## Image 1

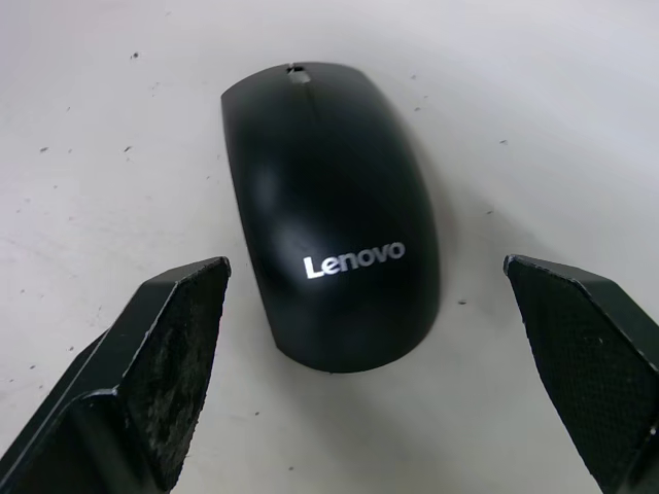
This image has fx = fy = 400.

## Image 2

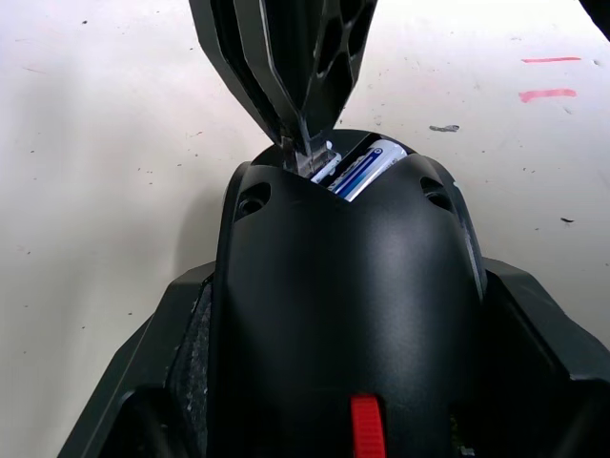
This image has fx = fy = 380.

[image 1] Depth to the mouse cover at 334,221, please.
4.2 inches.
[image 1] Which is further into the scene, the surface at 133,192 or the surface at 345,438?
The surface at 133,192.
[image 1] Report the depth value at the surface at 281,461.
3.9 inches.
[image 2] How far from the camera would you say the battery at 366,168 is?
3.6 inches.
